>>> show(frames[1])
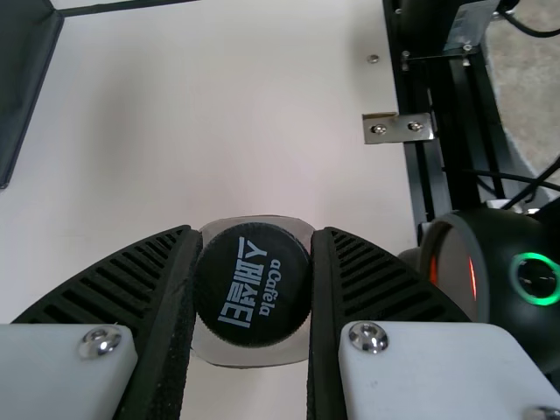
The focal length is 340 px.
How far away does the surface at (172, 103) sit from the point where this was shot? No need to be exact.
0.41 m.
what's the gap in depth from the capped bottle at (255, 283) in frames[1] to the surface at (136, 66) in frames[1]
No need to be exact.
0.34 m.
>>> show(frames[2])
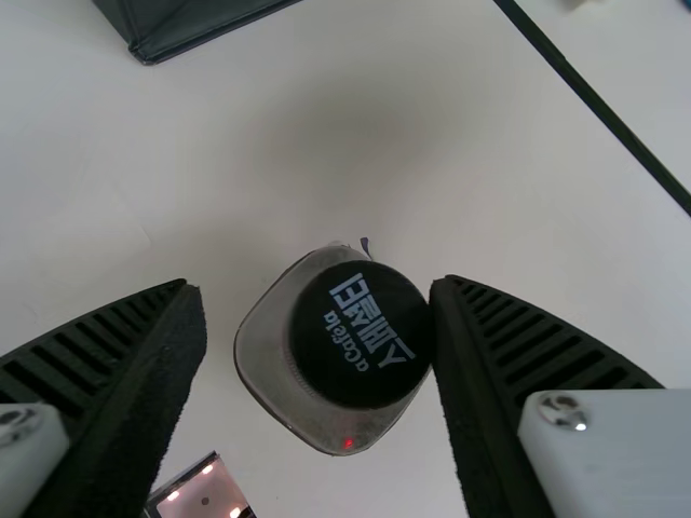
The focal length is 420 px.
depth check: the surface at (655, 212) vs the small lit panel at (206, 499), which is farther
The surface at (655, 212).
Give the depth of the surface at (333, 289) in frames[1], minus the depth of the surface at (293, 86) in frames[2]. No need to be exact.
-0.21 m.
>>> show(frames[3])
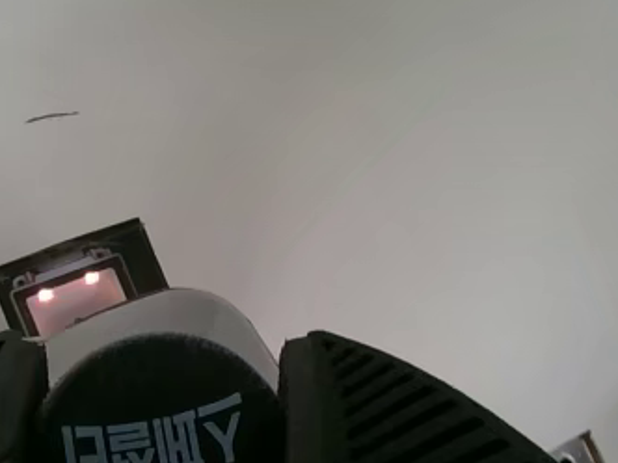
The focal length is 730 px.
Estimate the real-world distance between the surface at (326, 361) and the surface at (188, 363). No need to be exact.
0.02 m.
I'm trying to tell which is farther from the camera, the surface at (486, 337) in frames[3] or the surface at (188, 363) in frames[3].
The surface at (486, 337) in frames[3].
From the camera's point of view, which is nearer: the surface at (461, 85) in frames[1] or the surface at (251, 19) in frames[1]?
The surface at (461, 85) in frames[1].
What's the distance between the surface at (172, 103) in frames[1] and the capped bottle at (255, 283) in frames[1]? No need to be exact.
0.36 m.
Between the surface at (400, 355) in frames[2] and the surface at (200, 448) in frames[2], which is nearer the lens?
The surface at (400, 355) in frames[2].
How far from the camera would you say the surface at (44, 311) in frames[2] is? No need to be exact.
0.24 m.
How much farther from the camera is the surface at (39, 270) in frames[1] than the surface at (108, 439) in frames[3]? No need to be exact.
0.26 m.
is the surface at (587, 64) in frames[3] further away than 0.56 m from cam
No.
